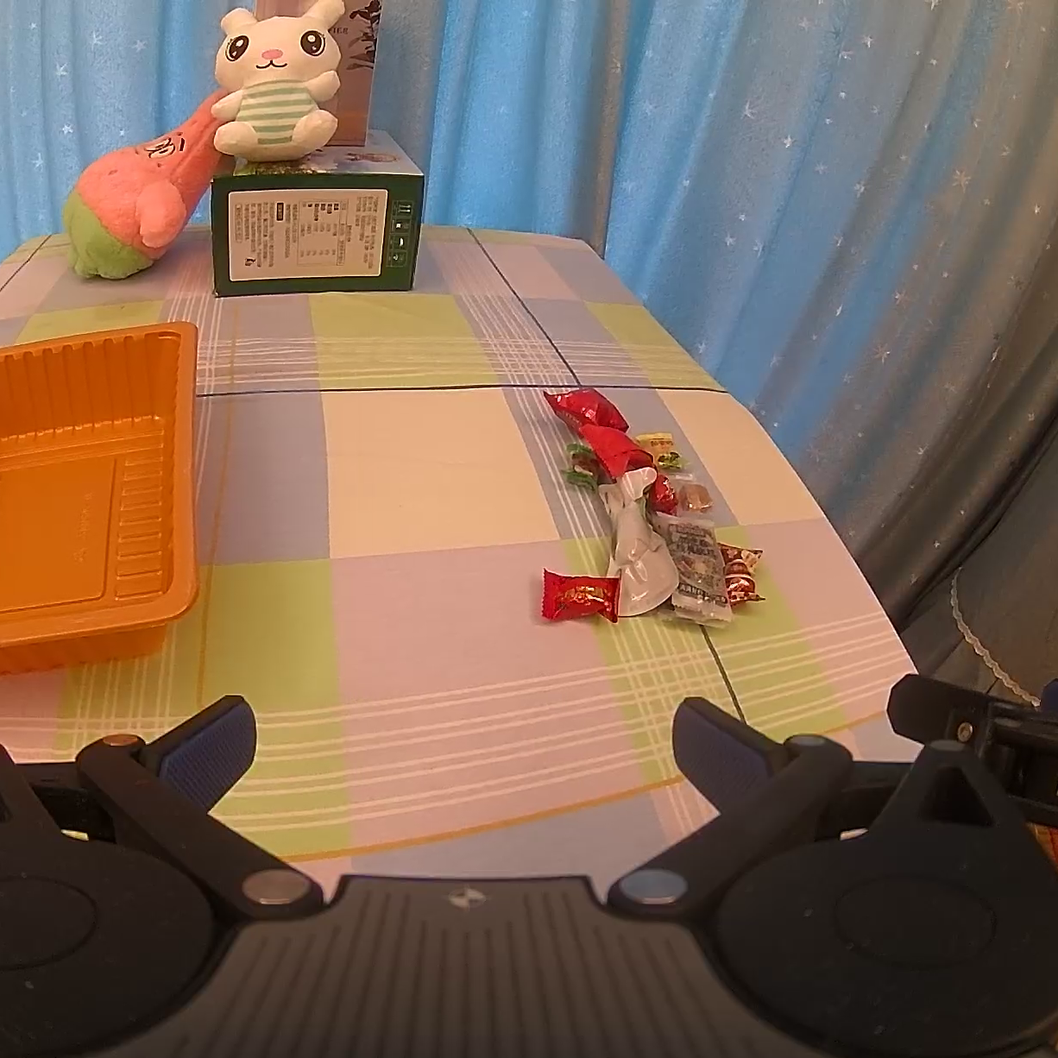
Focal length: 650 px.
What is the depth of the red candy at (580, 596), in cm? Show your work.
Actual span: about 4.4 cm
Edge pixels: (543, 595), (618, 599)
Span in the image = sqrt((618 - 543)^2 + (599 - 595)^2) = 75 px
Distance from the camera = focal length * actual span / span in the image = 650 * 4.4 / 75 = 38.1 cm
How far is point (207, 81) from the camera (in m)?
0.722
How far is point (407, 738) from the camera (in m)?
0.304
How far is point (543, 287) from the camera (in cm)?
68.2
